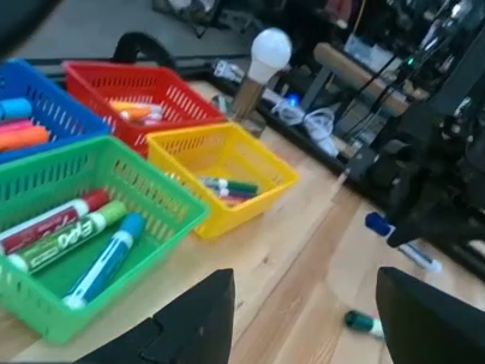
(1) Assuming grippers parked at each side edge of the image and the closer one picks things up, will the right gripper pick up the green marker near 51,248?
1: no 2: yes
Solution: 1
(2) Turn this picture through a full turn: is the light blue-capped marker near 91,284 then on the right or left of it?
1: right 2: left
Solution: 2
(3) Suppose I mirror this picture across its vertical axis. Would the light blue-capped marker near 91,284 then appear on the right or left?
1: right 2: left
Solution: 1
(4) If only the right half of the picture were kept, would the green marker near 51,248 be cropped out?
1: yes 2: no
Solution: 1
